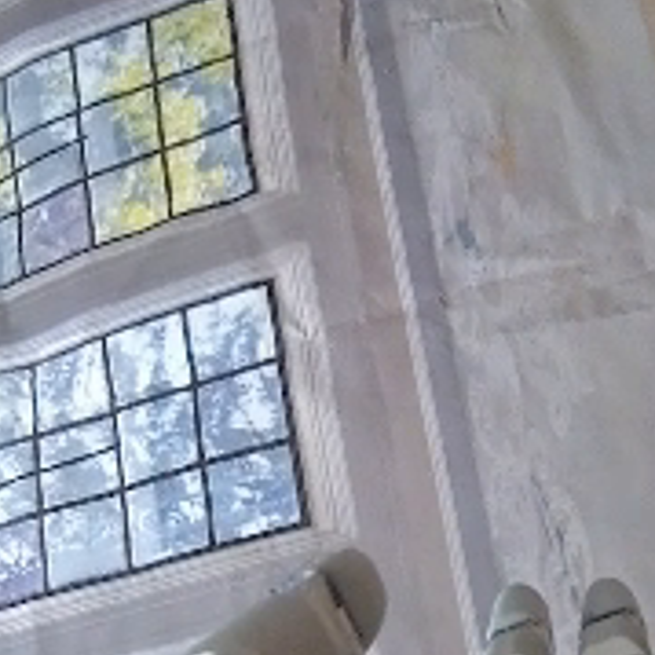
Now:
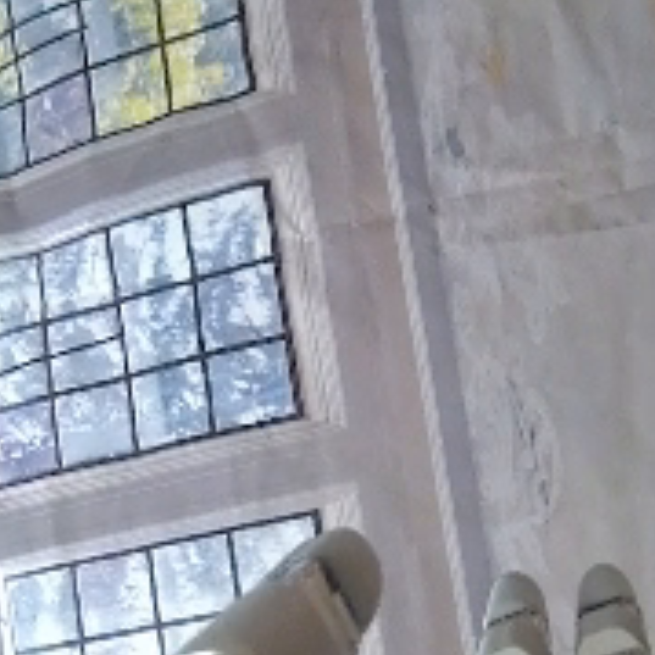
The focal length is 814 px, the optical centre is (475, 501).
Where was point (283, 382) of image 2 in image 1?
[288, 488]
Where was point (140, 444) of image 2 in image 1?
[134, 561]
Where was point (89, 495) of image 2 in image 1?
[77, 619]
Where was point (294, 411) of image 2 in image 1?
[299, 520]
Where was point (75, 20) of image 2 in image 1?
[73, 131]
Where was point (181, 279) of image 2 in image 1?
[180, 385]
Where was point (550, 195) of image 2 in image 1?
[568, 281]
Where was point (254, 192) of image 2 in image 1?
[256, 293]
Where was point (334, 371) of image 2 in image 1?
[342, 474]
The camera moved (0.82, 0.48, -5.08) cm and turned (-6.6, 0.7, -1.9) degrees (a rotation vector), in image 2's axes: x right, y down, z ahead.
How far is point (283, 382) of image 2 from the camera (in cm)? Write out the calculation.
In image 1: (288, 488)
Lens distortion: small, but non-square pixels can throw off triangulation
Depth ≈ 58.7 cm
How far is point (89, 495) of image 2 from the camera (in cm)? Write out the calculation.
In image 1: (77, 619)
Lens distortion: small, but non-square pixels can throw off triangulation
Depth ≈ 61.6 cm
